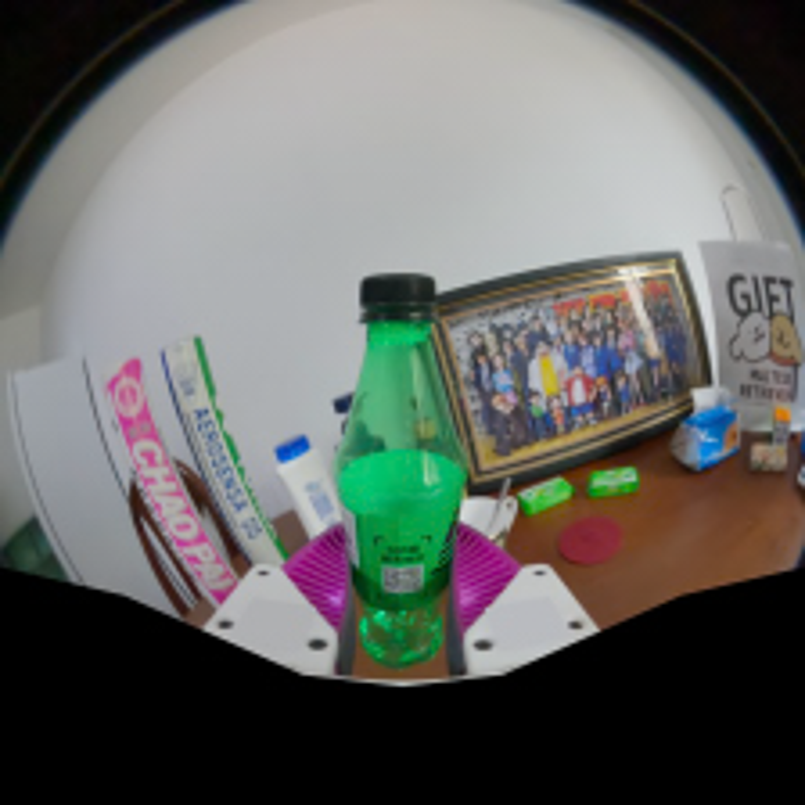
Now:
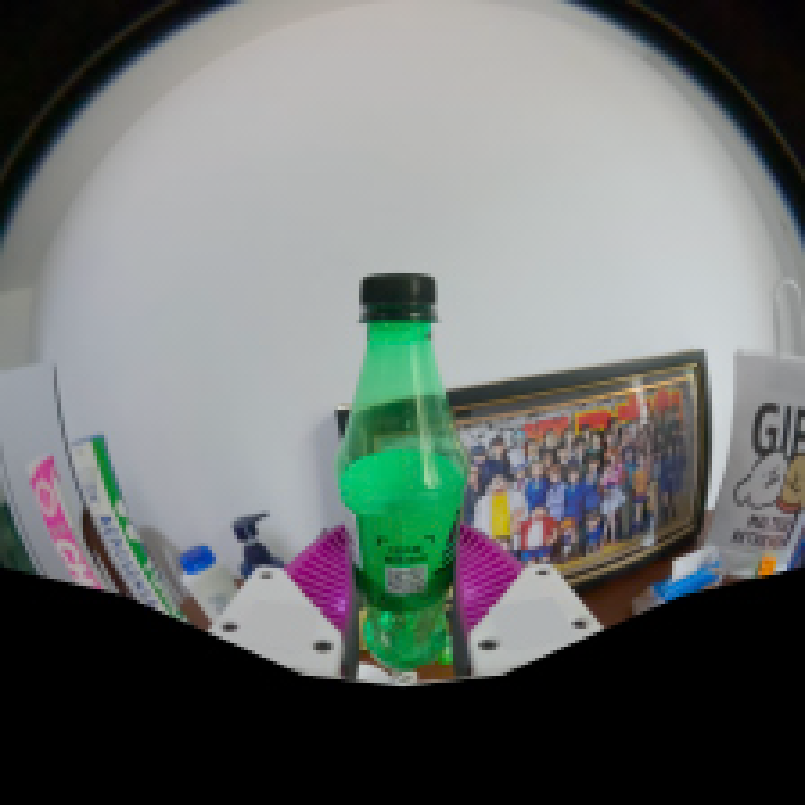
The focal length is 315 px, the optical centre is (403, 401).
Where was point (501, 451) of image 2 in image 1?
[539, 324]
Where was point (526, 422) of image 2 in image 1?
[554, 303]
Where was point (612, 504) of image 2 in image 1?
[633, 366]
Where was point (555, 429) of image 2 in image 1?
[576, 307]
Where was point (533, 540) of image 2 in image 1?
[578, 397]
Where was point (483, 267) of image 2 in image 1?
[502, 200]
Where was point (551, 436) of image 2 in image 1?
[574, 312]
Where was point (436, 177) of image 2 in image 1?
[456, 140]
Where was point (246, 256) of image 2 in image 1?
[308, 206]
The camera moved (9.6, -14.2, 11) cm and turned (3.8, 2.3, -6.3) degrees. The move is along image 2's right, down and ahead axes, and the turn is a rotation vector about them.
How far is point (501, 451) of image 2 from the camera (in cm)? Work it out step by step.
Match in image 1: (539, 324)
Lens distortion: too large to triangulate
Estimated depth ≈ 40.8 cm
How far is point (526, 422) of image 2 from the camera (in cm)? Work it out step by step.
Match in image 1: (554, 303)
Lens distortion: too large to triangulate
Estimated depth ≈ 40.5 cm
